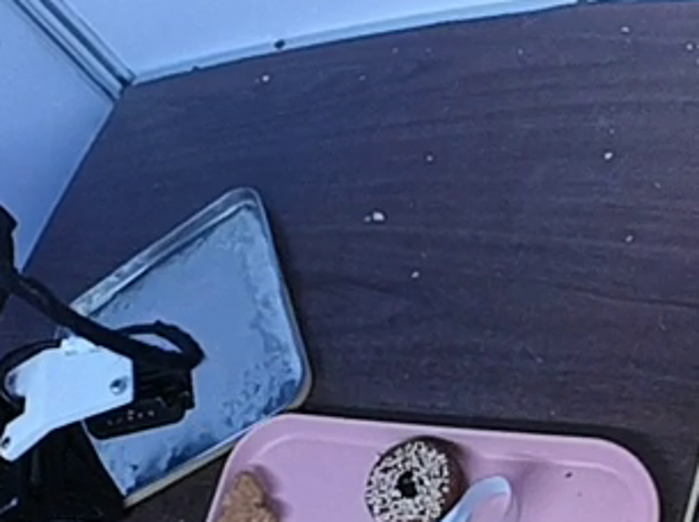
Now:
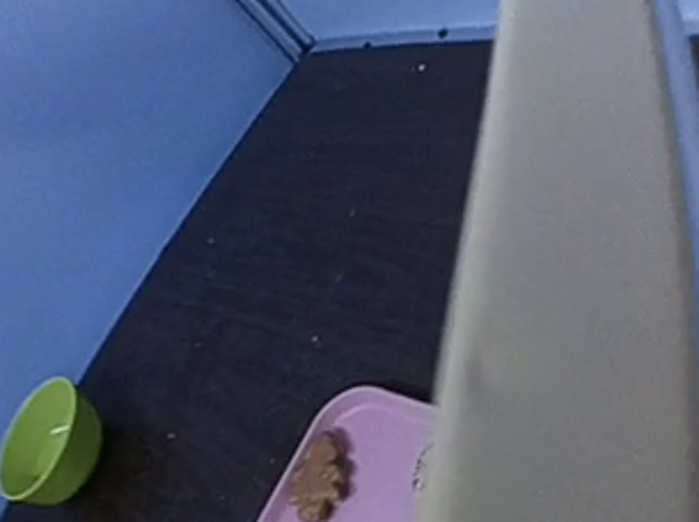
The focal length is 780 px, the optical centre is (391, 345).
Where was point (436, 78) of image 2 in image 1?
[283, 87]
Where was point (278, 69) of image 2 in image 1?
[98, 109]
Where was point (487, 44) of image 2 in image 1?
[331, 45]
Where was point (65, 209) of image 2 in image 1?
out of view
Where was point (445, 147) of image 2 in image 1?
[312, 152]
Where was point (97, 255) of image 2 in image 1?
out of view
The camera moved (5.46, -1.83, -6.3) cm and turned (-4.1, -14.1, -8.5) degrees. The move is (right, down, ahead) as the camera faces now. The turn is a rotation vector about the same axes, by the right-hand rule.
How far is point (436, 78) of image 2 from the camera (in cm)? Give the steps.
Same point in image 1: (283, 87)
Lens distortion: too large to triangulate
Depth by eye ≈ 61.7 cm
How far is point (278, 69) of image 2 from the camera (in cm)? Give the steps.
Same point in image 1: (98, 109)
Lens distortion: too large to triangulate
Depth by eye ≈ 83.5 cm
